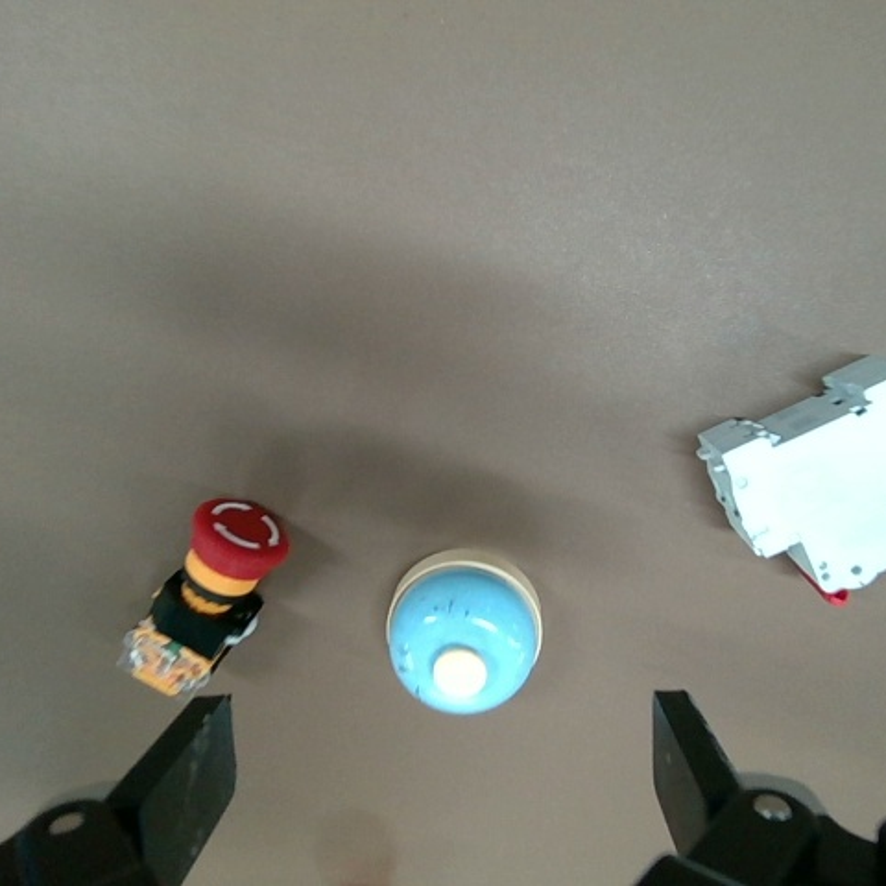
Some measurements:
The red button at column 237, row 536 width?
[a] 4 cm [b] 7 cm
a
